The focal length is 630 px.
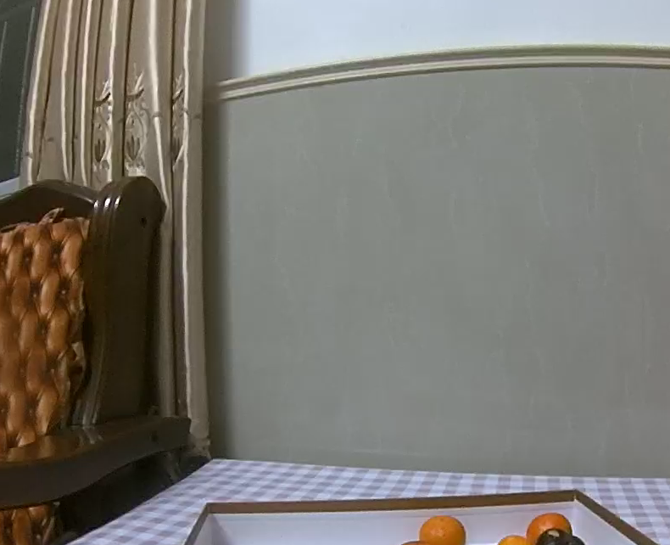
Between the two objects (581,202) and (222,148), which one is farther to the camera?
(222,148)

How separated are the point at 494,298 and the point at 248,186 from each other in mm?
389

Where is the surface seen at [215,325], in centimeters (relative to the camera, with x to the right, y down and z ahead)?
(-17.6, 7.5, 92.7)

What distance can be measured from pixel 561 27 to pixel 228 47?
51.0cm

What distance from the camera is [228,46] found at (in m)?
0.983

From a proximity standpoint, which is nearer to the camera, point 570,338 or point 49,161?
point 570,338

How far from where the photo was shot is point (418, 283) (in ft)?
2.732

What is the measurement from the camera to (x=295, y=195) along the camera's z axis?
0.899 metres

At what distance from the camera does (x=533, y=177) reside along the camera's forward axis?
0.794 meters

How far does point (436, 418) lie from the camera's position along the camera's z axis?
812 millimetres

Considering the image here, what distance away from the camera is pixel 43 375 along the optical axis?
2.455 feet

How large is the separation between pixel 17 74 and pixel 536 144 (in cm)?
119.6

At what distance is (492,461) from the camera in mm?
783

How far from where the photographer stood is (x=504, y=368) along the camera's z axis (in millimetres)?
787

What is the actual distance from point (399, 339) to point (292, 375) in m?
0.163

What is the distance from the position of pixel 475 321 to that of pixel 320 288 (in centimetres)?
21.7

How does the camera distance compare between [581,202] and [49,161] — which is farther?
[49,161]

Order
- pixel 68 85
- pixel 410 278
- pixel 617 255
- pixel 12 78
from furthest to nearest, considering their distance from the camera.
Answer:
pixel 12 78, pixel 68 85, pixel 410 278, pixel 617 255

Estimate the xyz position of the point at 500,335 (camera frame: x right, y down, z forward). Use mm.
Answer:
(212, 78, 793)

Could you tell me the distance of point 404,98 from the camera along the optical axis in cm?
85.7

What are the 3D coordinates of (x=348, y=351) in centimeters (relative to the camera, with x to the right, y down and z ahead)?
(1.8, 10.6, 85.8)

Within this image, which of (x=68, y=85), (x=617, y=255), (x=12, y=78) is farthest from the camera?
(x=12, y=78)

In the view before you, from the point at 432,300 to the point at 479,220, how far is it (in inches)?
4.79
